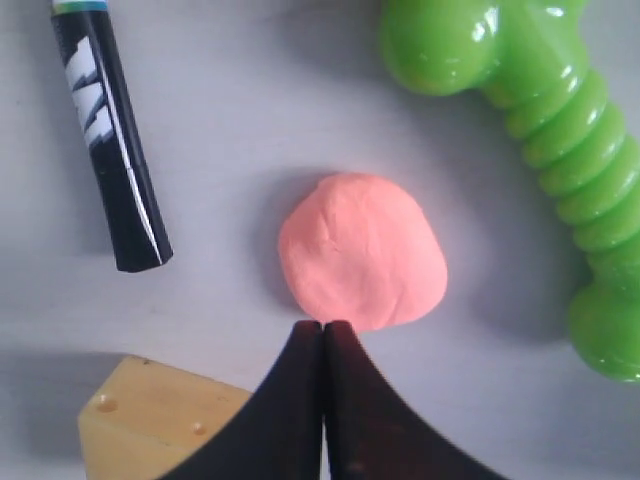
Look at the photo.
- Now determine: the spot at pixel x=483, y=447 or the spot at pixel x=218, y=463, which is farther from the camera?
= spot at pixel x=483, y=447
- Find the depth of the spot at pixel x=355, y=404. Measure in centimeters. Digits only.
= 8.0
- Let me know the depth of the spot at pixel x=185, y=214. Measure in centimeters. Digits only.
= 16.2
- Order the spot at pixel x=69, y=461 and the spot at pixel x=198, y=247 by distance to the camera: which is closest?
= spot at pixel x=198, y=247
